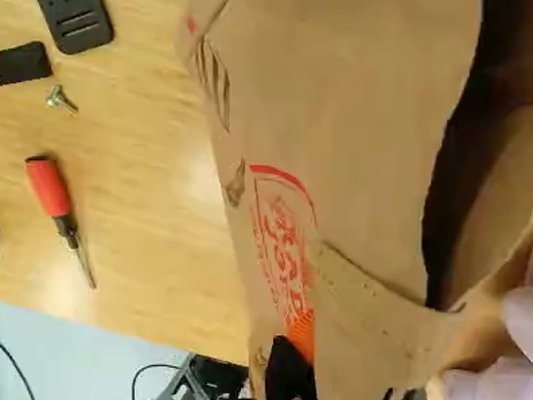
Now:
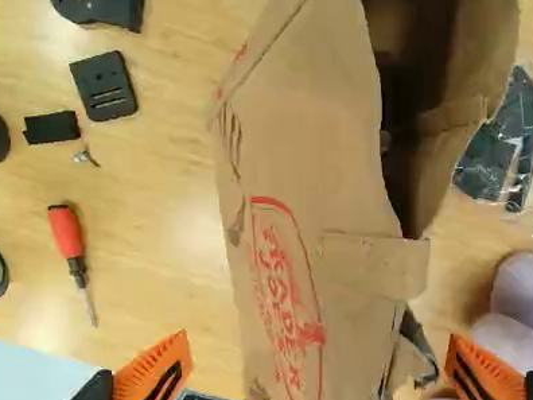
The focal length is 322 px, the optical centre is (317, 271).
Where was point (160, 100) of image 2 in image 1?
[140, 24]
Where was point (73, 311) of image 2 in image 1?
[70, 274]
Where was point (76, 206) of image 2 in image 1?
[57, 158]
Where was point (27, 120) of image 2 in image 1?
out of view
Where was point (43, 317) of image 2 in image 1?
[40, 278]
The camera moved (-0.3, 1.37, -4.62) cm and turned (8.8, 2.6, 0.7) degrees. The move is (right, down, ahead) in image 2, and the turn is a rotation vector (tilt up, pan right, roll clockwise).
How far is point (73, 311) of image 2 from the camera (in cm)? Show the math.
In image 1: (70, 274)
Lens distortion: small
With the camera's turn undone = (70, 274) rotated by (-8.8, -2.6, -0.7) degrees = (42, 328)
Parallax in x = 42 - 73 = -31 px
Pixels from centre = 42 - 317 = -275 px
Depth = (focal length × move right - pixels from centre × move ahead) / parallax = (322 × (-0.3) - (-275) × (-4.62)) / (-31) = (-96.6 - 1270.5) / (-31) = -1367.1 / (-31) = 44.1 cm
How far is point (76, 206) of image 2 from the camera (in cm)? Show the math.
In image 1: (57, 158)
Lens distortion: small
With the camera's turn undone = (57, 158) rotated by (-8.8, -2.6, -0.7) degrees = (42, 211)
Parallax in x = 42 - 76 = -34 px
Pixels from centre = 42 - 317 = -275 px
Depth = (focal length × move right - pixels from centre × move ahead) / parallax = (322 × (-0.3) - (-275) × (-4.62)) / (-34) = (-96.6 - 1270.5) / (-34) = -1367.1 / (-34) = 40.2 cm
